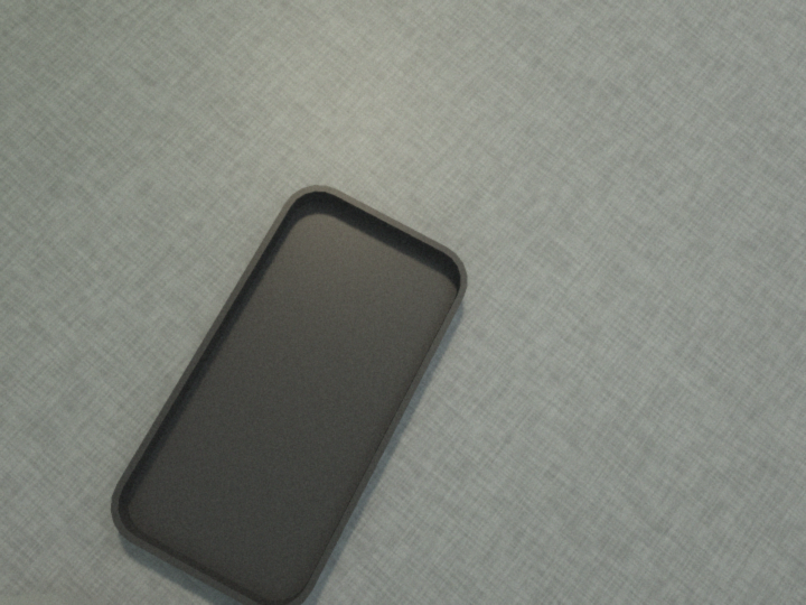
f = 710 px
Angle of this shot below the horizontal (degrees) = 77
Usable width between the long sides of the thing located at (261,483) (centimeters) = 9
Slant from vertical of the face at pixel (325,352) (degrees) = 90
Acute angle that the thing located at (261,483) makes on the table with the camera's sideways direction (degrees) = 62
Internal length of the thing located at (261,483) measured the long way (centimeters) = 18
